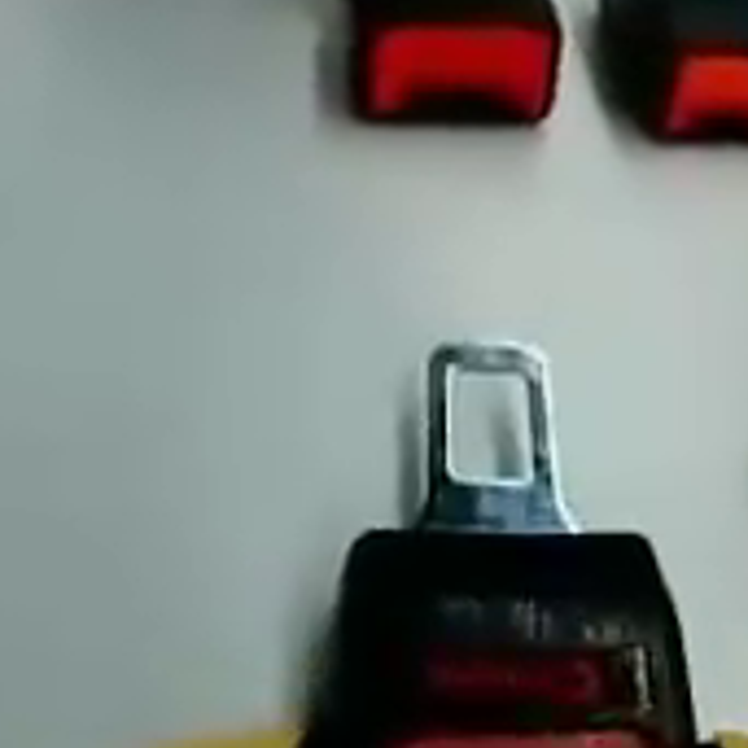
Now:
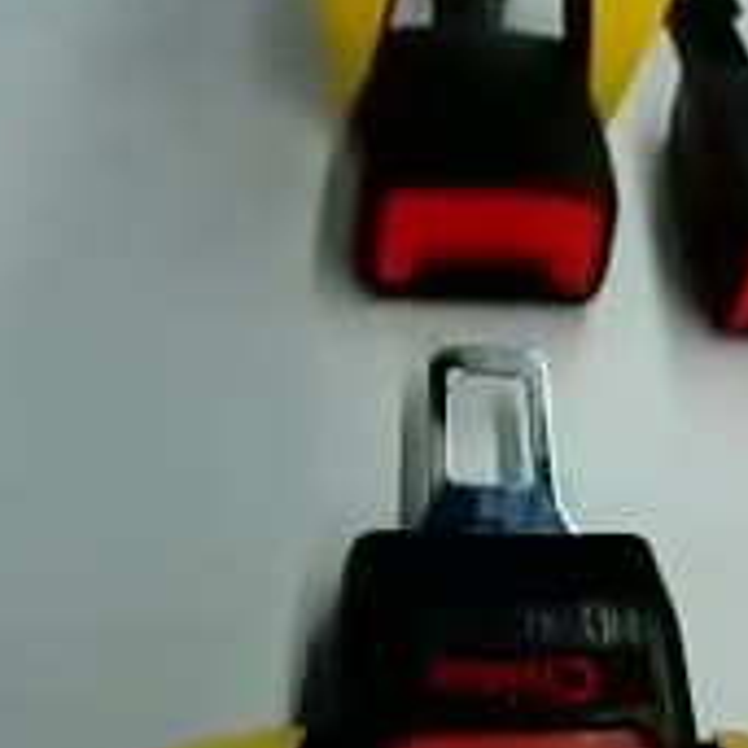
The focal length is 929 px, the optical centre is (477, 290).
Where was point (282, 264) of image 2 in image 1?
[281, 110]
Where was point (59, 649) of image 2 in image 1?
[125, 399]
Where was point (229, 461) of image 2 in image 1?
[260, 248]
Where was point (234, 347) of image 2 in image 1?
[253, 170]
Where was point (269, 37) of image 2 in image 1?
out of view
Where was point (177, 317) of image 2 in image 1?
[202, 153]
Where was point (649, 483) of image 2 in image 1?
[608, 247]
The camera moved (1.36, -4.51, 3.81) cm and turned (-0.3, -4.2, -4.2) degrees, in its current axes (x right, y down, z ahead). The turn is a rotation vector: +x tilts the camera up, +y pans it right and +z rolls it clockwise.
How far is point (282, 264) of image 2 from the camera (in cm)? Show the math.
Match in image 1: (281, 110)
Lens distortion: small
Without the rotation = (281, 110) rotated by (0.3, 4.2, 4.2) degrees = (365, 96)
Parallax in y = 96 − 264 = -168 px
Pixels from centre = 96 − 290 = -194 px
Depth = (focal length × move down − pixels from centre × move ahead) / parallax = (929 × (-4.51) − (-194) × 3.81) / (-168) = (-4189.79 − (-739.14)) / (-168) = -3450.65 / (-168) = 20.5 cm
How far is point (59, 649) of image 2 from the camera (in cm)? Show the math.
Match in image 1: (125, 399)
Lens distortion: too large to triangulate
Depth ≈ 13.7 cm
